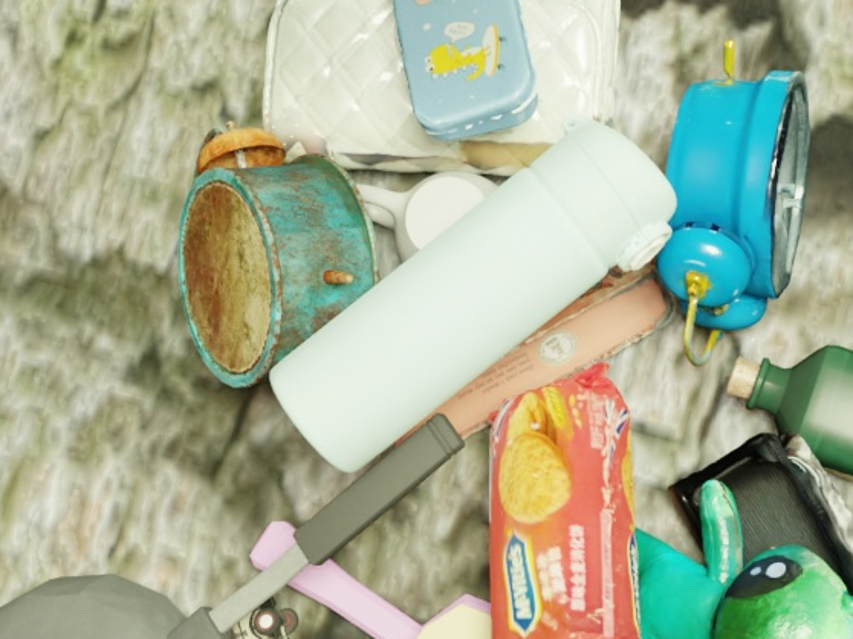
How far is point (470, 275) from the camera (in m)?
0.641
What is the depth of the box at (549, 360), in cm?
75.9
